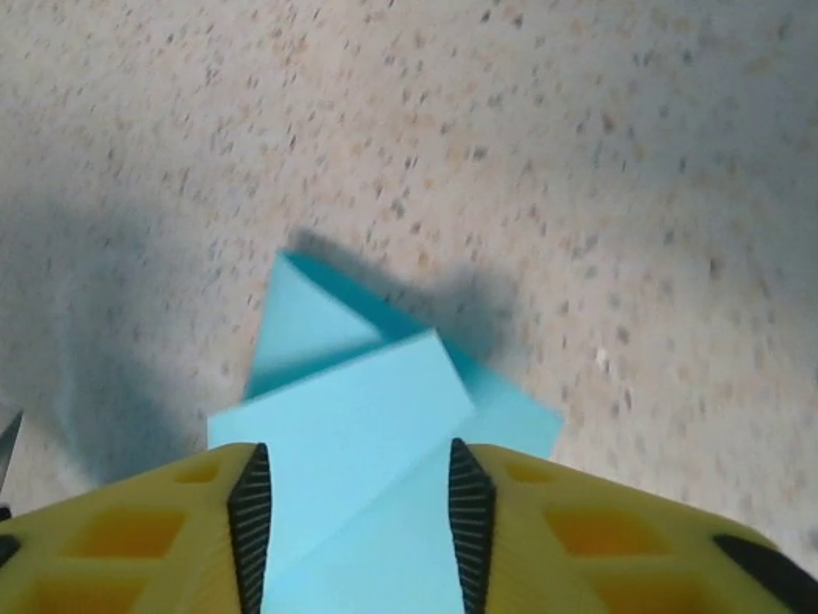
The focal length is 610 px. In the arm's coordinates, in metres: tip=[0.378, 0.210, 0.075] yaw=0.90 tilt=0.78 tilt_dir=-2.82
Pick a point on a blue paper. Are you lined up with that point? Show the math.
Blue paper: at (346, 430)
Going straight down, the gripper lands at: (539, 378)
Gap right in the picture ~ -0.046 m
Gap up in the picture ~ -0.018 m
Picture right, in the arm's axes = (cos(yaw), sin(yaw)) = (cos(0.90), sin(0.90)) = (0.622, 0.783)
Picture up, in the arm's axes = (-sin(yaw), cos(yaw)) = (-0.783, 0.622)
Move = gap right * picture right + gap up * picture up = -0.046 * (0.622, 0.783) + (-0.018) * (-0.783, 0.622) = (-0.015, -0.047) m
New position = tip + move = (0.378, 0.210) + (-0.015, -0.047) = (0.363, 0.163) m
Length of the move = sqrt((-0.015)**2 + (-0.047)**2) = 0.049 m
Lined up (within 0.02 m)? 0.049 >= 0.02, so no
